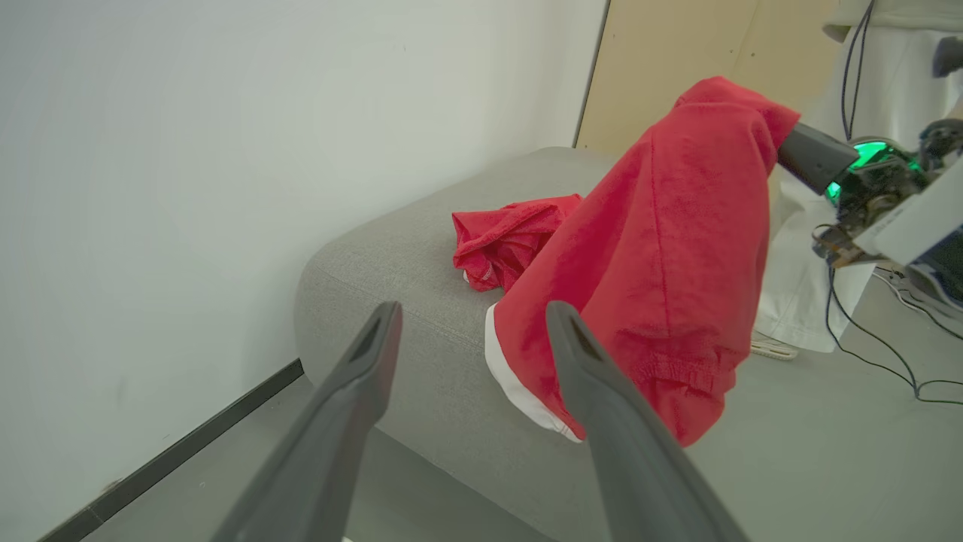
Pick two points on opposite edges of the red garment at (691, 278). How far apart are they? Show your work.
Physical size ≈ 12.4 cm
Edge pixels: (590, 194), (751, 328)
Apparent size = √((751 - 590)² + (328 - 194)²) = 209 px
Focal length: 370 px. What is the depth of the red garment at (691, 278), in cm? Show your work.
Distance = focal length · physical size / apparent size = 370 · 12.4 / 209 = 22.0 cm
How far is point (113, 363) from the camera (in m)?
0.436
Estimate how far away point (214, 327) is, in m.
0.545
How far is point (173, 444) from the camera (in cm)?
54.7
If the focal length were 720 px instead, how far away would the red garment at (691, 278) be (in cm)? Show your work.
Distance = focal length · physical size / apparent size = 720 · 12.4 / 209 = 42.7 cm
